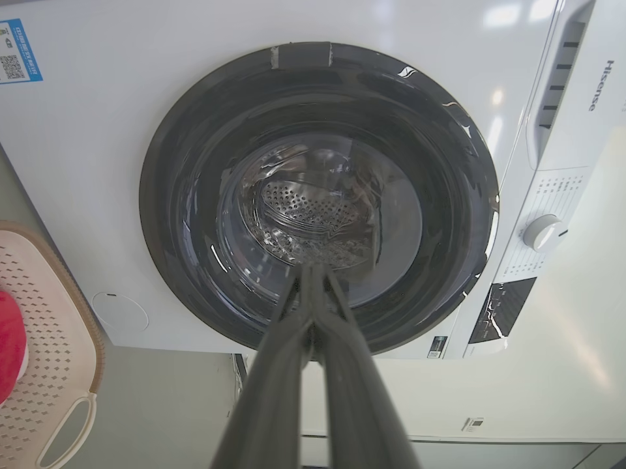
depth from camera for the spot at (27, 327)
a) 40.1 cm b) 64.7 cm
a
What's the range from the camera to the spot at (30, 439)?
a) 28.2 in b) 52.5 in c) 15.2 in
c
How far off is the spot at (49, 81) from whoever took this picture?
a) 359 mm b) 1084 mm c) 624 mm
a
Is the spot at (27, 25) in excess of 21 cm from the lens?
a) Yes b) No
a
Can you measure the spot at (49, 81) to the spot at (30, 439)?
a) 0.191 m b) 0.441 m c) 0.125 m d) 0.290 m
b
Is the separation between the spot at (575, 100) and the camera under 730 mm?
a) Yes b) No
a
